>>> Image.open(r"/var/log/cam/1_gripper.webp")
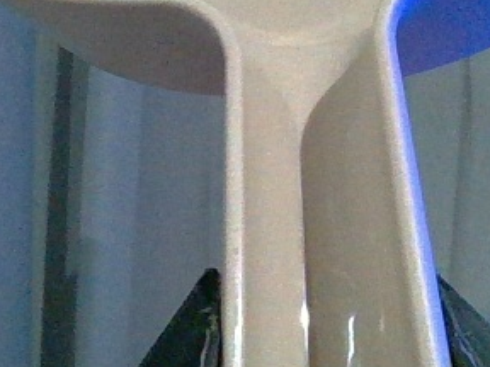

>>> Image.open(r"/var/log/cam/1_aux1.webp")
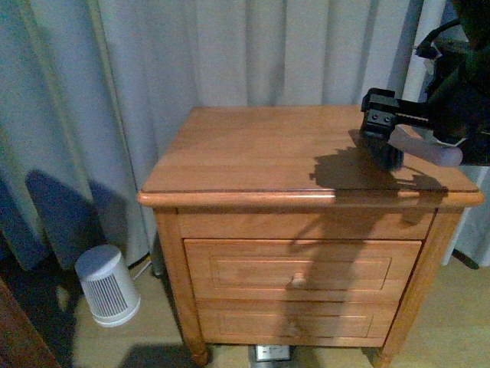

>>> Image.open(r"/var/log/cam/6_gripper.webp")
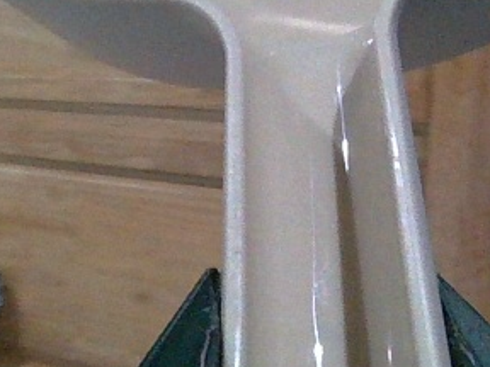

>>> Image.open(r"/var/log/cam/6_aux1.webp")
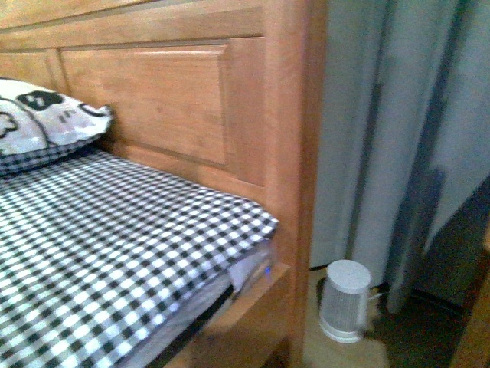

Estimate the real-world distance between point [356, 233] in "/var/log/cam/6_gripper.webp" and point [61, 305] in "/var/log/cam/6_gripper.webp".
Approximately 62.9 cm.
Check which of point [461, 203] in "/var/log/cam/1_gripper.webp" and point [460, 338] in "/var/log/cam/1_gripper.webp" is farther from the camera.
My answer is point [461, 203] in "/var/log/cam/1_gripper.webp".
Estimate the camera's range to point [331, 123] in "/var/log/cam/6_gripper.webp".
Approximately 12.1 cm.
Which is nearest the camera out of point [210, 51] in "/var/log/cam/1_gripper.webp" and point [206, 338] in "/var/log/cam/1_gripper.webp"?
It's point [206, 338] in "/var/log/cam/1_gripper.webp".
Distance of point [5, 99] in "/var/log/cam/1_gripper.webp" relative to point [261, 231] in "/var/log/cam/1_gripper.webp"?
Straight line: 59.6 cm.
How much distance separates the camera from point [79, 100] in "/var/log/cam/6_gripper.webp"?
Looks like 66.1 cm.
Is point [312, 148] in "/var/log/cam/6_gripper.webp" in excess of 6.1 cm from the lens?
Yes
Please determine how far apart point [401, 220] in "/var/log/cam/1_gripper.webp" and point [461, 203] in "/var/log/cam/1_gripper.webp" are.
My estimate is 75.5 cm.
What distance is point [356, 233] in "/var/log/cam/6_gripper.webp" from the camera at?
10.6 cm, roughly.
